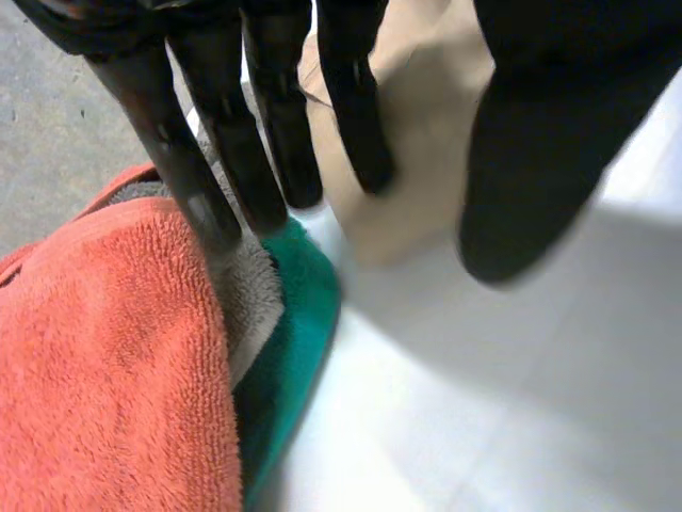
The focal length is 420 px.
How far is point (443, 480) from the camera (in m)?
0.128
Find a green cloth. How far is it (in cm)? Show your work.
Position in the image: (271, 395)
Endpoints: (259, 492), (308, 238)
Size in pixels = sqrt((308 - 259)^2 + (492 - 238)^2) = 259 px
Real size ≈ 11.4 cm
Distance from the camera = focal length * real size / size in pixels = 420 * 11.4 / 259 = 18.5 cm
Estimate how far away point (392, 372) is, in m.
0.155
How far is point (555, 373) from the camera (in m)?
0.119
